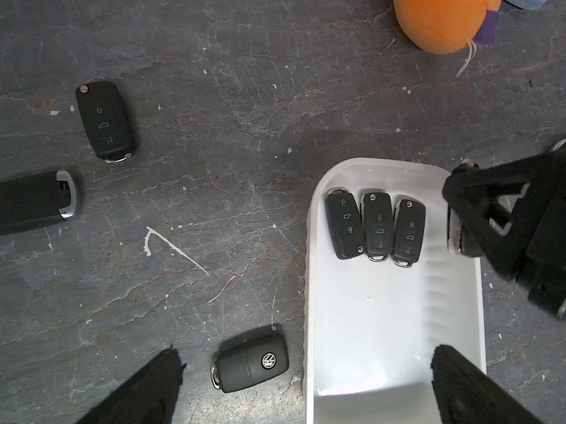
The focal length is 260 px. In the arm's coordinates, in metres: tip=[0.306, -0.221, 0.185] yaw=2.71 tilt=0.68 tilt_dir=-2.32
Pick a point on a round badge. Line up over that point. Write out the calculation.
Round badge: pixel (269, 361)
Spot straight below the gripper: (264, 303)
Error right in the picture ~ 0.004 m
Error up in the picture ~ -0.047 m
Picture right, in the arm's axes = (cos(yaw), sin(yaw)) = (cos(2.71), sin(2.71)) = (-0.908, 0.418)
Picture up, in the arm's axes = (-sin(yaw), cos(yaw)) = (-0.418, -0.908)
Move = error right * picture right + error up * picture up = 0.004 * (-0.908, 0.418) + (-0.047) * (-0.418, -0.908) = (0.016, 0.044) m
Target = tip + move = (0.306, -0.221) + (0.016, 0.044) = (0.322, -0.177) m
Distance to move = sqrt(0.016**2 + 0.044**2) = 0.047 m
Lined up before the move (within 0.02 m)? 0.047 >= 0.02, so no
